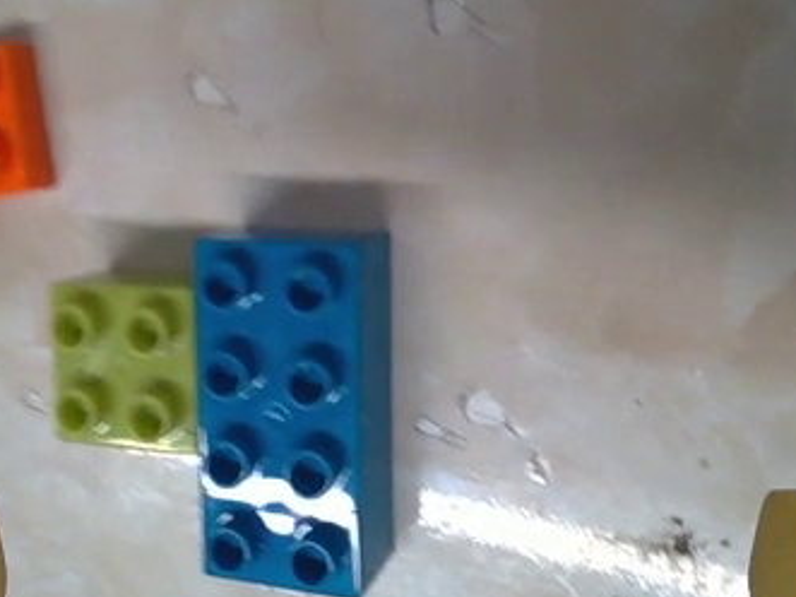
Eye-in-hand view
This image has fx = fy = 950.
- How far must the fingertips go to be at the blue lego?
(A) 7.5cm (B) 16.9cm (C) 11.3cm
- A
